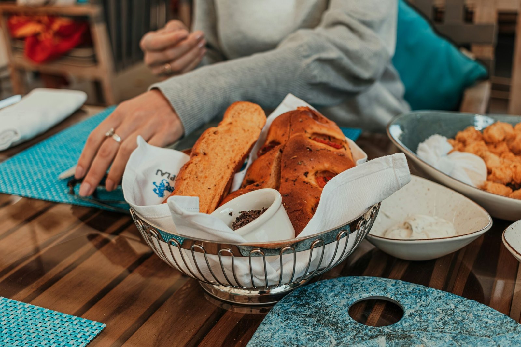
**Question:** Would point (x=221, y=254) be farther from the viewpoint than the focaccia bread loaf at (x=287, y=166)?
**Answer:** No.

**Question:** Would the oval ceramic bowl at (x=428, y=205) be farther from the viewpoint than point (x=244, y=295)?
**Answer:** Yes.

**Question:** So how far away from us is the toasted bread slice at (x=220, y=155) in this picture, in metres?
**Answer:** 0.540 m.

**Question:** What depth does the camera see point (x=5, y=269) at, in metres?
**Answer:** 0.549 m.

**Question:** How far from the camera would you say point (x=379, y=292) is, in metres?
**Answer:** 0.480 m.

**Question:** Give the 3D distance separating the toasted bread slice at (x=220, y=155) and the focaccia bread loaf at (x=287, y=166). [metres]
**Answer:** 0.066 m.

